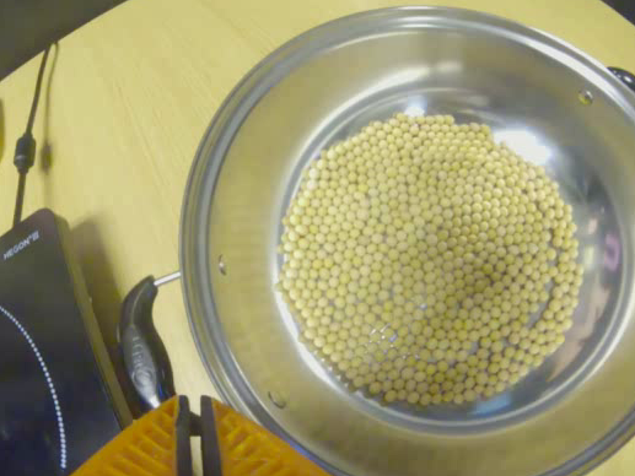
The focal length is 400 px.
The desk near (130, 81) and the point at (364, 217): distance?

Looks like 25.5 centimeters.

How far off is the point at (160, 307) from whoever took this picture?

22.6 centimeters from the camera.

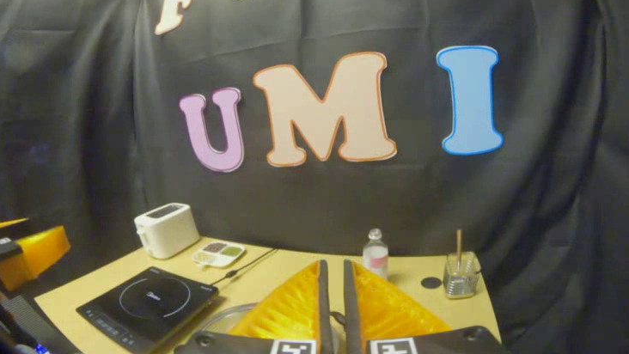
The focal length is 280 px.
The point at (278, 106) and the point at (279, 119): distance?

Looks like 4.4 centimeters.

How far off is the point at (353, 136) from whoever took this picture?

70.2 centimeters from the camera.

